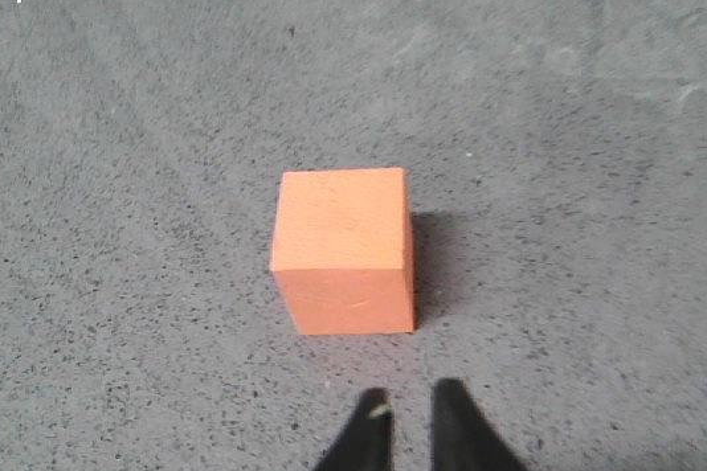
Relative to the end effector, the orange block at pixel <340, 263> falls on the left.
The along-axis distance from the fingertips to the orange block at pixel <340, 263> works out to 0.17 m.
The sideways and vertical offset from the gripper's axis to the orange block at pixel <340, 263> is 0.03 m to the left and 0.03 m down.
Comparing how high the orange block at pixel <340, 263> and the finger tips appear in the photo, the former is higher.
